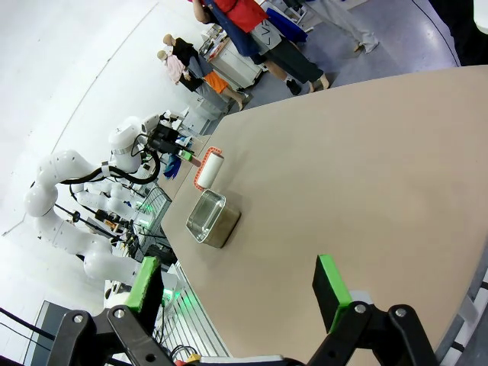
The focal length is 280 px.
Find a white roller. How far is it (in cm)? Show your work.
Location: (212, 165)
Edges: (202, 186), (217, 155)
Size in pixels = √((217 − 202)² + (186 − 155)²) = 34 px
Physical size ≈ 9.8 cm
Depth = focal length × physical size / size in pixels = 280 × 9.8 / 34 = 80.7 cm
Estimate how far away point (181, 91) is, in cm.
443.7
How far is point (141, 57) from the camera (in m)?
4.089
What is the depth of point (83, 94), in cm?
377.9
